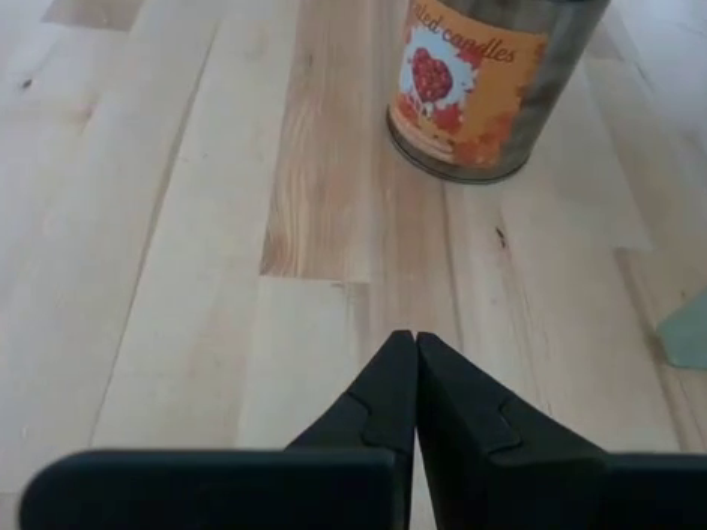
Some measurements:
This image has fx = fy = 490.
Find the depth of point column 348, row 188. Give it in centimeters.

around 21.7 cm

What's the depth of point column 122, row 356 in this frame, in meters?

around 0.164 m

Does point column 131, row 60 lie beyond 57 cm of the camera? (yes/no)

no

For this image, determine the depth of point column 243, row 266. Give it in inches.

around 7.4 in

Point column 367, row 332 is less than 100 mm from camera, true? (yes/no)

no

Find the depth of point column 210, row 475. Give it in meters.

around 0.035 m

